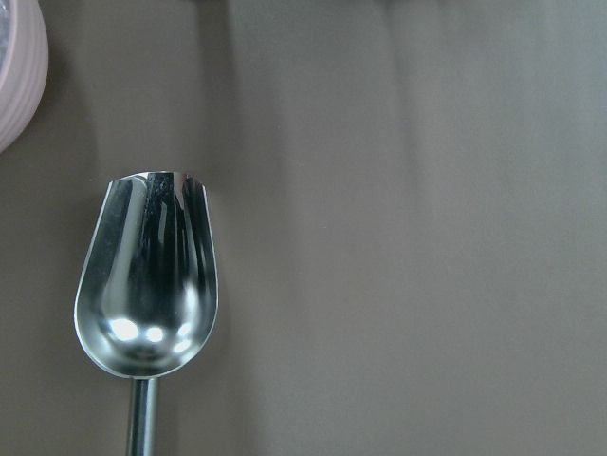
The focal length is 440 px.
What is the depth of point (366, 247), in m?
0.336
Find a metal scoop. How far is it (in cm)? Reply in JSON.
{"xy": [146, 298], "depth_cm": 29.3}
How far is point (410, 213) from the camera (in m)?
0.336
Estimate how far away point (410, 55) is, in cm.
33.6
